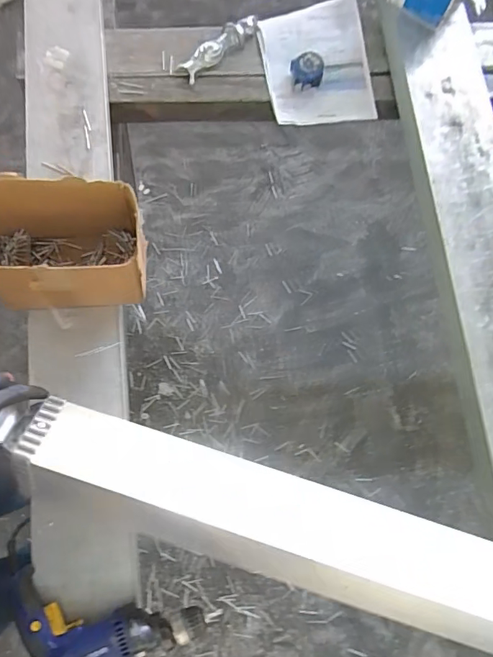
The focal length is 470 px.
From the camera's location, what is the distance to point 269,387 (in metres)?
1.403

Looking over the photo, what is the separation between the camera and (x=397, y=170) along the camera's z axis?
5.564 ft

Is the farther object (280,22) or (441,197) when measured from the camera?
(280,22)

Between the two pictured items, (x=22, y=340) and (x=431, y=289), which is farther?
(x=431, y=289)

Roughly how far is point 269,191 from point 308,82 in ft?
2.045

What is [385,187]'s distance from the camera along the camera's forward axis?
1682 mm

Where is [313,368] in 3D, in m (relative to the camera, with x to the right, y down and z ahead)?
(0.192, 0.129, 1.440)

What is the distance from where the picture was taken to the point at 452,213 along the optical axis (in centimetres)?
90.1

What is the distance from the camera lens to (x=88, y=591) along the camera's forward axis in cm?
62.2

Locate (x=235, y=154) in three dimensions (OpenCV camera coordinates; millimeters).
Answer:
(-50, -569, 1649)

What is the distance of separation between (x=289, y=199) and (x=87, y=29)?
82.3 cm

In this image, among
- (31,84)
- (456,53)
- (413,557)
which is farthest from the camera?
(456,53)

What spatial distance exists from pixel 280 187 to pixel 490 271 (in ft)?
2.947

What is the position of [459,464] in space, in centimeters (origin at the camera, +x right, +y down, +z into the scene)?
(59.4, 39.5, 138.6)

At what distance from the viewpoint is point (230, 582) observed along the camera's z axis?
120.3 cm

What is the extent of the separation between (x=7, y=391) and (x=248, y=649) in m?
0.994

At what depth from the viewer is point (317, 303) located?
1502mm

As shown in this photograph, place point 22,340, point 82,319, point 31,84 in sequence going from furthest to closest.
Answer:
point 22,340
point 31,84
point 82,319

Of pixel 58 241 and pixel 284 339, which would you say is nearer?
pixel 58 241

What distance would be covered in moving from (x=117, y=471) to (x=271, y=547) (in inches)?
8.15

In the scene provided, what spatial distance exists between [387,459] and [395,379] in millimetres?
240

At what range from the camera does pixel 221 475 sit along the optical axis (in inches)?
22.92

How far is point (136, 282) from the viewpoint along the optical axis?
698 millimetres
